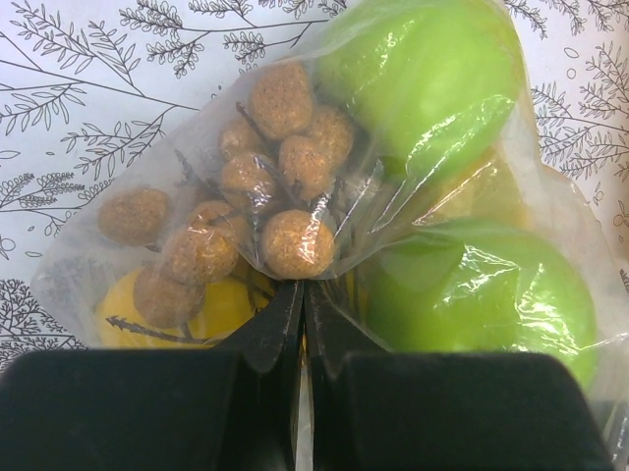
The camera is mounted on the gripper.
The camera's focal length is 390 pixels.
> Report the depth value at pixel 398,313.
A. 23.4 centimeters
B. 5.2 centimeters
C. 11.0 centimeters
C. 11.0 centimeters
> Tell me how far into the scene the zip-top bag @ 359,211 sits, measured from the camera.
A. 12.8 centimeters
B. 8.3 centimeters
A. 12.8 centimeters
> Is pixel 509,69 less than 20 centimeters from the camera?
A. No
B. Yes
B. Yes
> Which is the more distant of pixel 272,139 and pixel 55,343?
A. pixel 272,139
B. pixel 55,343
B. pixel 55,343
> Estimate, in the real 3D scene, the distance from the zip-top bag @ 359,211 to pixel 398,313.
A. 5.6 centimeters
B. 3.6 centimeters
B. 3.6 centimeters
